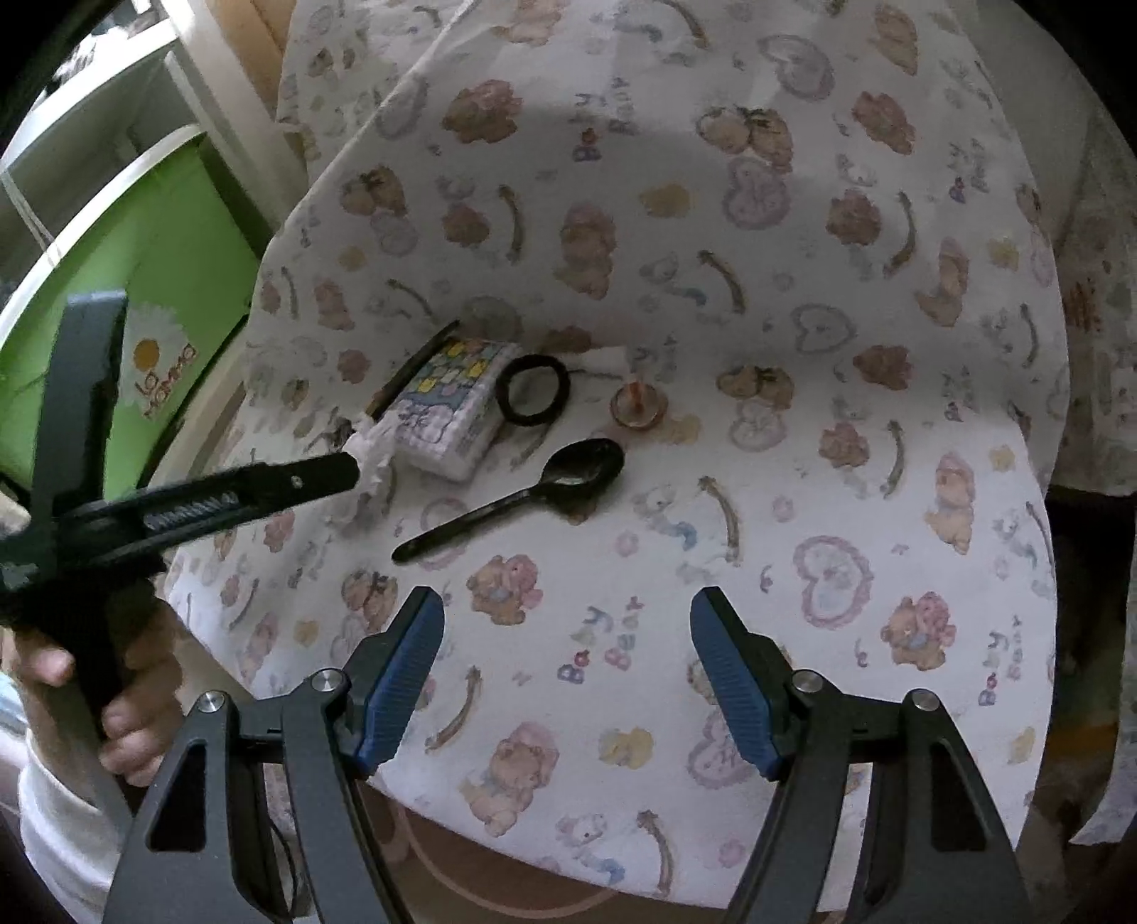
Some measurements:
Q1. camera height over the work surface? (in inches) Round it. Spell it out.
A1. six inches

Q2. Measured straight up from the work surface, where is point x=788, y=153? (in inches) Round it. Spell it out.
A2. four inches

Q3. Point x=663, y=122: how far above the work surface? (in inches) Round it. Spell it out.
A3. five inches

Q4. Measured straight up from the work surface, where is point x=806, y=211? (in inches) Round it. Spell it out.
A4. three inches

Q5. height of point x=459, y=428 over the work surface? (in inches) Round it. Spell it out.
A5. one inch

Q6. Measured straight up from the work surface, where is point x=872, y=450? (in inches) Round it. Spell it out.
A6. zero inches

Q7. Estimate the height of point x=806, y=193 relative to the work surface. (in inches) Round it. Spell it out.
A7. four inches

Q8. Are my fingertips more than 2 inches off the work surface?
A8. no

